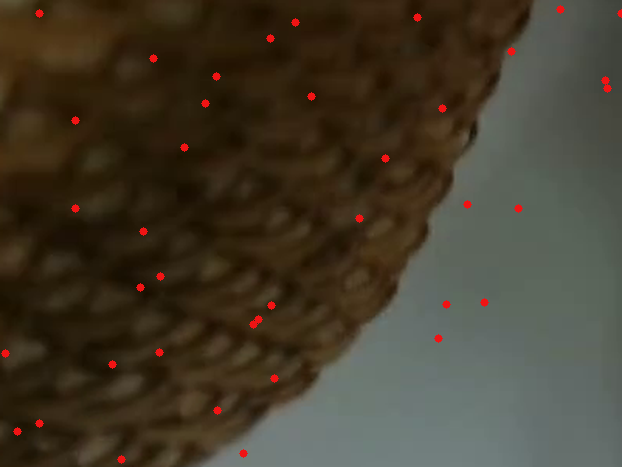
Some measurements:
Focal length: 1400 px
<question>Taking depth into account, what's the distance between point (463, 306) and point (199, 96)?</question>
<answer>8.3 centimetres</answer>
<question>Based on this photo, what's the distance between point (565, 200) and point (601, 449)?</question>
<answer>3.2 centimetres</answer>
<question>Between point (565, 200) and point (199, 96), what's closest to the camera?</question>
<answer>point (199, 96)</answer>
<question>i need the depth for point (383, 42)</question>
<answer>11.7 centimetres</answer>
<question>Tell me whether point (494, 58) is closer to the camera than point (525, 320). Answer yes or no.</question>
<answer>yes</answer>
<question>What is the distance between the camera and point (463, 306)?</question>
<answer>17.8 centimetres</answer>
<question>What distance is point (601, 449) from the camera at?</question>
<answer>17.4 centimetres</answer>
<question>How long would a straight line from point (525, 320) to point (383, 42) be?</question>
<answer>6.7 centimetres</answer>
